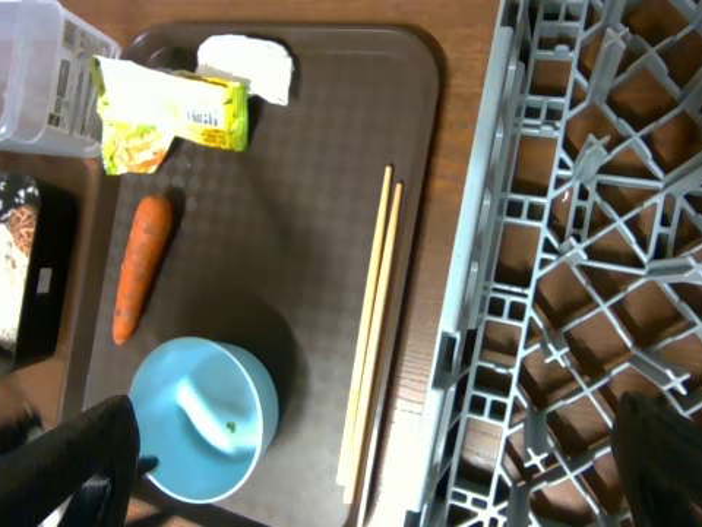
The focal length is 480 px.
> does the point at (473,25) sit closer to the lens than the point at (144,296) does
yes
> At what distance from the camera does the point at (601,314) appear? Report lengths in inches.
11.8
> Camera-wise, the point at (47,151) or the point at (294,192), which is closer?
point at (294,192)
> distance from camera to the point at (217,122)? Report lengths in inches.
14.9
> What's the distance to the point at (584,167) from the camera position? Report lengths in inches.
10.4
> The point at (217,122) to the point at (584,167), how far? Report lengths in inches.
10.6
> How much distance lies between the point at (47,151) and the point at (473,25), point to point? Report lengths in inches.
15.3
